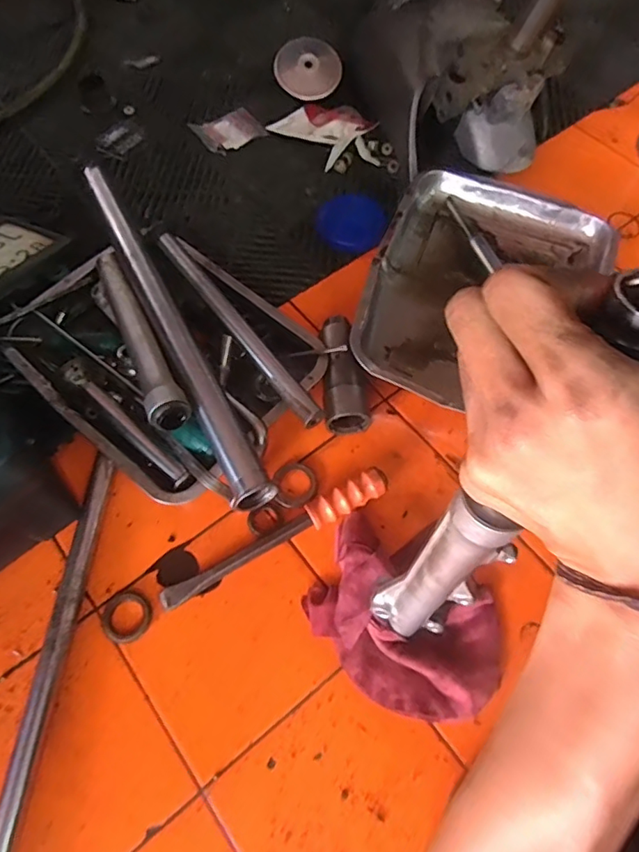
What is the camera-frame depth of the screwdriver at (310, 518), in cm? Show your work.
Opposite edges: (160, 602), (384, 477)
Real size across the line of sight ≈ 27.1 cm
Size in the image = √((384 - 160)² + (602 - 477)²) = 257 px
Focal length ≈ 530 px
Distance = focal length × real size / size in the image = 530 × 27.1 / 257 = 55.9 cm
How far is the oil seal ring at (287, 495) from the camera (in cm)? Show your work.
Opposite edges: (295, 462), (295, 508)
Real size across the line of sight ≈ 5.4 cm
Size in the image = 508 - 462 = 46 px
Distance = focal length × real size / size in the image = 530 × 5.4 / 46 = 62.2 cm
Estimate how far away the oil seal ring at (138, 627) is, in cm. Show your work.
Opposite edges: (126, 589), (126, 644)
Real size across the line of sight ≈ 5.6 cm
Size in the image = 644 - 589 = 55 px
Distance = focal length × real size / size in the image = 530 × 5.6 / 55 = 54.0 cm
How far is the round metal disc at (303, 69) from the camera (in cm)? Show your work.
Opposite edges: (272, 69), (342, 69)
Real size across the line of sight ≈ 11.9 cm
Size in the image = 342 - 272 = 70 px
Distance = focal length × real size / size in the image = 530 × 11.9 / 70 = 90.1 cm
